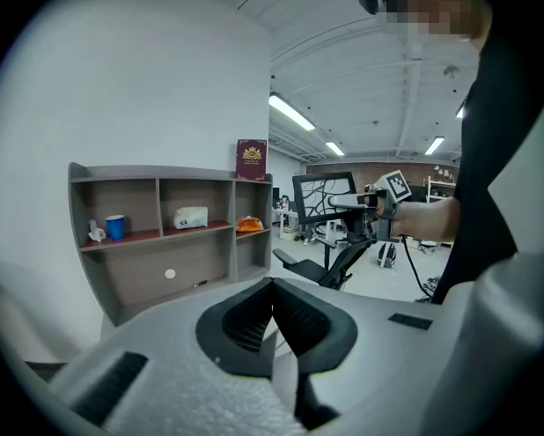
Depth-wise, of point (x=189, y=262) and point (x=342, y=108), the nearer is point (x=189, y=262).
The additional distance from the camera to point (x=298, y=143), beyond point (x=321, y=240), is 2.37m.
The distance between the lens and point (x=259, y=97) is 0.73m.
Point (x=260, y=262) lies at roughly 0.92m from the camera.
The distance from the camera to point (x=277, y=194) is 3.70m.
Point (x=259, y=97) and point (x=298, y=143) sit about 3.48m from each other.
